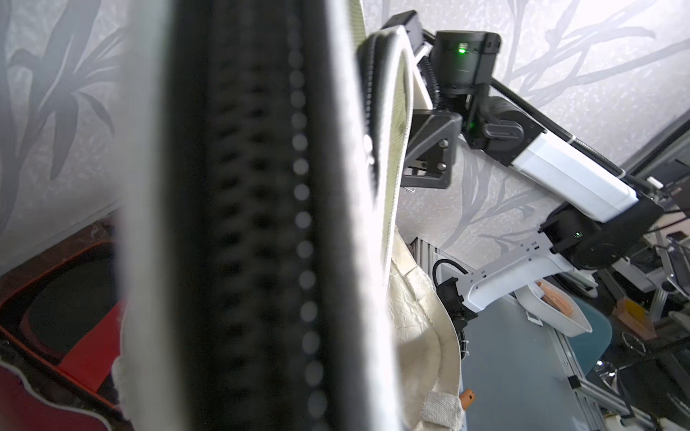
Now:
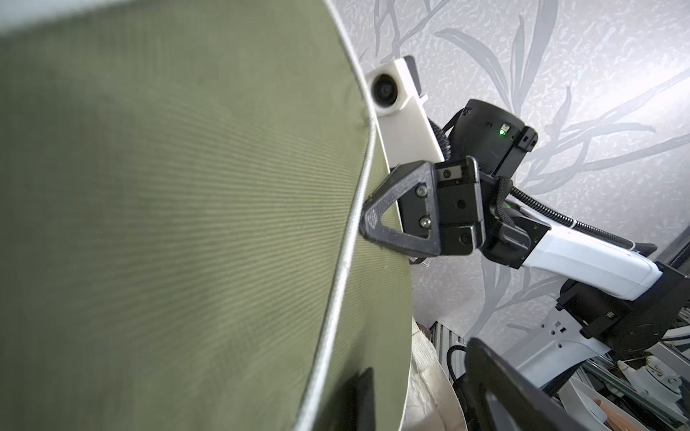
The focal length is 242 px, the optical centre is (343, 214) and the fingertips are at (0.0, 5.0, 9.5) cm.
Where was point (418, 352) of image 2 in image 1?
[417, 285]
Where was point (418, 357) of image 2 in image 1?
[416, 290]
